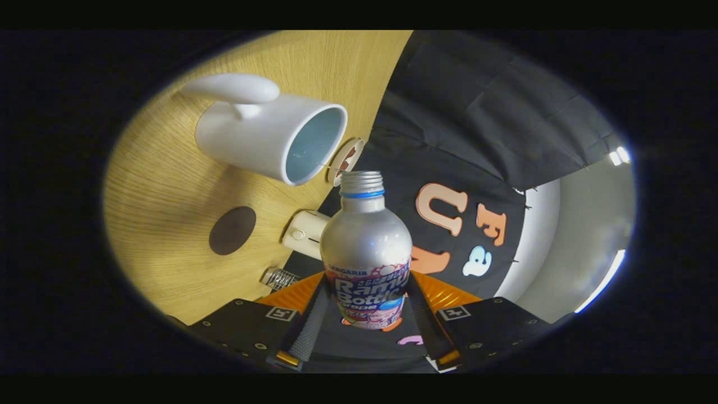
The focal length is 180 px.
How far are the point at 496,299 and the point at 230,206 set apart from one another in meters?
0.274

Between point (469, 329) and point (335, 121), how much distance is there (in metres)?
0.170

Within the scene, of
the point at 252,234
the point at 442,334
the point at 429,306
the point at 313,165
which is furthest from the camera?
the point at 252,234

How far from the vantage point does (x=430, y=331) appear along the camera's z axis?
7.2cm

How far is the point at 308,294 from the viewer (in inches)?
4.06

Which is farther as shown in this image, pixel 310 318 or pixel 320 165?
pixel 320 165

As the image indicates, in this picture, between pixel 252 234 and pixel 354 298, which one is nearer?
pixel 354 298

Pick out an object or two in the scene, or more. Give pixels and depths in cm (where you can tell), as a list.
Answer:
- metal spring clamp (279, 278)
- round white-and-red disc (346, 160)
- silver bottle (366, 247): 10.2 cm
- wooden table (162, 185)
- small white fitting (304, 233)
- dark brown round coaster (233, 230): 20.5 cm

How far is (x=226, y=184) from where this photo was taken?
15.9 cm

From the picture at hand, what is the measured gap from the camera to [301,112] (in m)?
0.079

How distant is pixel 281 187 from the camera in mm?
299

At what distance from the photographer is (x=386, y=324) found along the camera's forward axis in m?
0.130

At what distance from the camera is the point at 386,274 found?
0.349 feet

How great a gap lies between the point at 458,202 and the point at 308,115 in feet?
2.724

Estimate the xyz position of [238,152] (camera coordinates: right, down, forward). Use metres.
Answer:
(-0.080, -0.042, 0.091)

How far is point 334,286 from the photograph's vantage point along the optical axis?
12.0 cm

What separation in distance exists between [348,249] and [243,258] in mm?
282

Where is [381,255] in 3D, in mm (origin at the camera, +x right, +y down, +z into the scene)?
(10, 31, 103)
